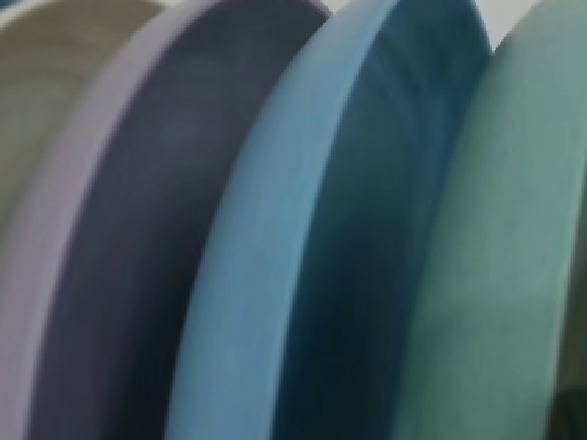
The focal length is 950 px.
Report the depth value at the green plate @ (519, 325).
[A] 20.4 centimetres
[B] 13.1 centimetres
Answer: B
Which of the surface at (63, 276) or the surface at (89, 36) is the shorter distance from the camera?
[A] the surface at (89, 36)
[B] the surface at (63, 276)
Answer: B
Which of these is closer to the viewer: the surface at (291, 3) or the surface at (227, 432)?
[A] the surface at (227, 432)
[B] the surface at (291, 3)
Answer: A
Can you tell how far the surface at (255, 414) is from the camera?
[A] 20.9 centimetres
[B] 53.2 centimetres
[C] 13.1 centimetres
[D] 33.4 centimetres
Answer: C
the depth at the surface at (286, 333)?
[A] 24.2 centimetres
[B] 13.4 centimetres
[C] 7.4 centimetres
Answer: B
What's the depth of the surface at (269, 180) in this frame?
[A] 6.7 centimetres
[B] 14.7 centimetres
[C] 3.1 centimetres
Answer: B
